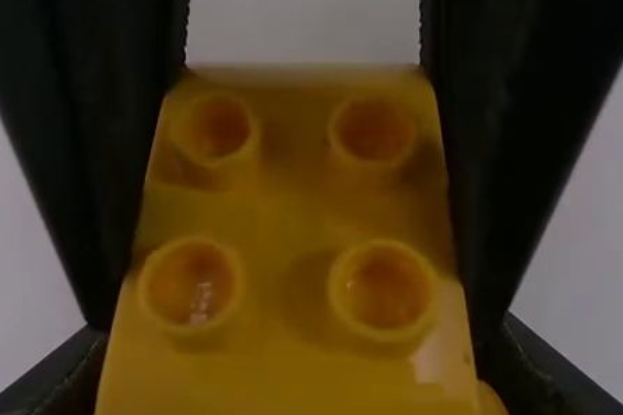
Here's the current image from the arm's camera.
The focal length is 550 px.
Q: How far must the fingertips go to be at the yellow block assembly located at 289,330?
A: About 3.9 cm from the yellow block assembly.
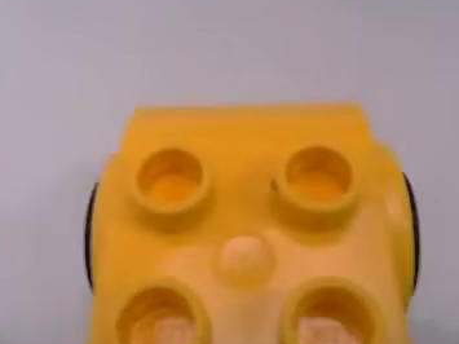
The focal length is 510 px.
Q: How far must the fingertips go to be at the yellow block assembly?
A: About 2.8 cm from the yellow block assembly.
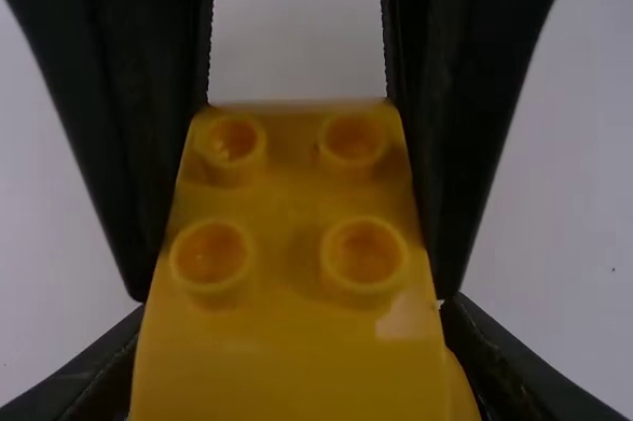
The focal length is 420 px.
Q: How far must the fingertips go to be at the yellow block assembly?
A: About 4.7 cm from the yellow block assembly.
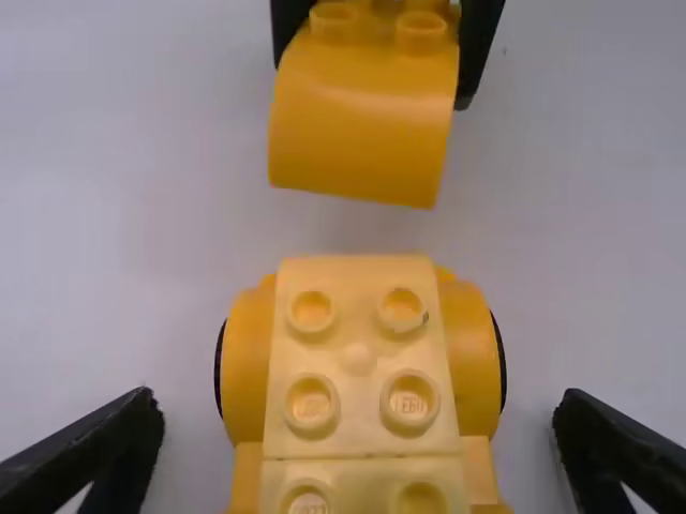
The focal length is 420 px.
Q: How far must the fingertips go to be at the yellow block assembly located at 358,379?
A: About 2.7 cm from the yellow block assembly located at 358,379.
